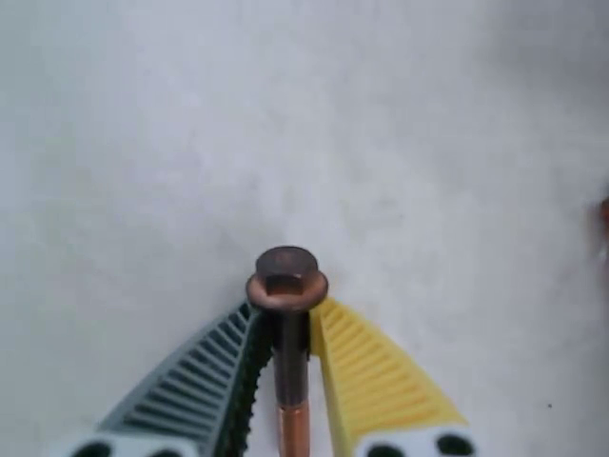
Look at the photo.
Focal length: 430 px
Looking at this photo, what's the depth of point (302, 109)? approx. 146 millimeters
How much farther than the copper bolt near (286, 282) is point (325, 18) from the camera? approx. 27 millimeters
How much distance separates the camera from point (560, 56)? approx. 135 millimeters
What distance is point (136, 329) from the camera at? approx. 161 millimeters
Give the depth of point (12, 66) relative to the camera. approx. 153 millimeters
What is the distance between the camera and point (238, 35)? approx. 146 millimeters
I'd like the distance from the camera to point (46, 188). approx. 158 millimeters
